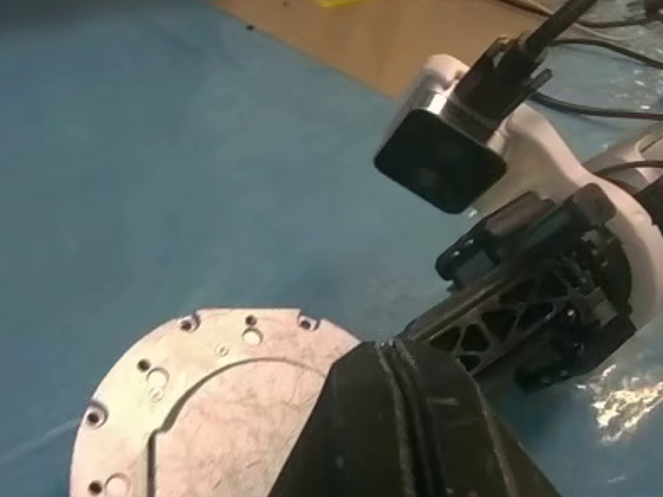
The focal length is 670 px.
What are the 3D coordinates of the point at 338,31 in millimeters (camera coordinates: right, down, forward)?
(6, -171, 543)

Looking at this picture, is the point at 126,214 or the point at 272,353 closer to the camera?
the point at 272,353

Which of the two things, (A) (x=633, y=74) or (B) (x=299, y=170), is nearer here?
(B) (x=299, y=170)

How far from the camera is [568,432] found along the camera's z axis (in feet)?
0.79

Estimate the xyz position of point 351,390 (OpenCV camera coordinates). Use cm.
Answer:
(0.2, 1.7, 7.7)

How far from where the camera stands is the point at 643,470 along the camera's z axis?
0.766 feet

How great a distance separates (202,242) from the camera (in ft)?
0.96

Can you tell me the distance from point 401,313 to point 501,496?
0.22 m

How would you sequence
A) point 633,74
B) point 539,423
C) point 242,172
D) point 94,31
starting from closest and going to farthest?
point 539,423 → point 242,172 → point 94,31 → point 633,74

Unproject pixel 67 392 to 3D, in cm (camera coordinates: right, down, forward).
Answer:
(-8.7, 4.8, 21.4)

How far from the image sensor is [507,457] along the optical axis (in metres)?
0.07

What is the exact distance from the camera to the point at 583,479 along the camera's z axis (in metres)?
0.22

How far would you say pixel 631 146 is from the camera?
0.840ft

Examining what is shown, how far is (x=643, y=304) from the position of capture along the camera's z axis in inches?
8.50

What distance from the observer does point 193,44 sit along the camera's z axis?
1.529 feet

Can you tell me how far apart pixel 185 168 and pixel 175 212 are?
0.127 ft

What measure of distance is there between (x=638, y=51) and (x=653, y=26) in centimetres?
10.7

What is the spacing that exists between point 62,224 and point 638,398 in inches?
9.81

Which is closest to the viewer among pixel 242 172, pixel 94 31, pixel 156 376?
pixel 156 376

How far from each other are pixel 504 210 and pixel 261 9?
384 millimetres

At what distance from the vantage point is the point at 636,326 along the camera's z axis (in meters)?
0.22

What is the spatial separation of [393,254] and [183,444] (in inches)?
6.83

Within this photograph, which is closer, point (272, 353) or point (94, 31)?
point (272, 353)
